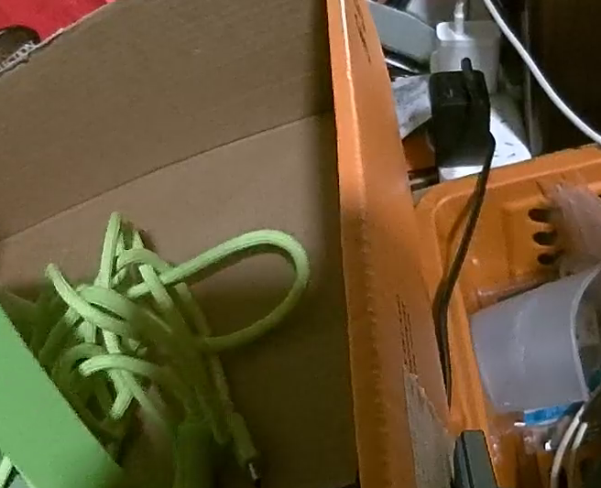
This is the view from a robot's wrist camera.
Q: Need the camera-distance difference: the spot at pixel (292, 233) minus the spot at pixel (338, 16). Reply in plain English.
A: 0.086 m behind.
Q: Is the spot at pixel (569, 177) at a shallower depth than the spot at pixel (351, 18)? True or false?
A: false
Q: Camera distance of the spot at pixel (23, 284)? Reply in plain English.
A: It's roughly 0.295 m from the lens.
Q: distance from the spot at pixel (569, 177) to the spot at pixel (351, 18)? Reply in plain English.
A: Looks like 0.173 m.
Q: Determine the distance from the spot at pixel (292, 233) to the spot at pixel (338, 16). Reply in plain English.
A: That's roughly 0.103 m.
